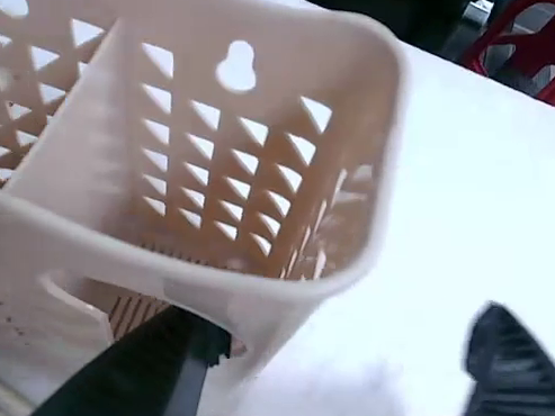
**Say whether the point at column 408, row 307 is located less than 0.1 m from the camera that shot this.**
nope

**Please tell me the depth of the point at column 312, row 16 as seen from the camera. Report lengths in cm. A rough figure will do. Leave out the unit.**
15

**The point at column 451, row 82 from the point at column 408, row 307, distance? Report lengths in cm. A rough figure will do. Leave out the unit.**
19

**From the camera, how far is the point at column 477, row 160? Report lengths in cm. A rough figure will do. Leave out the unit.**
35

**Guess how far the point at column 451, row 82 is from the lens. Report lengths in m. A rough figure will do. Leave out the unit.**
0.38

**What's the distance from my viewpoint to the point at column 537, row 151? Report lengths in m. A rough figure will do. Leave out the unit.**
0.36

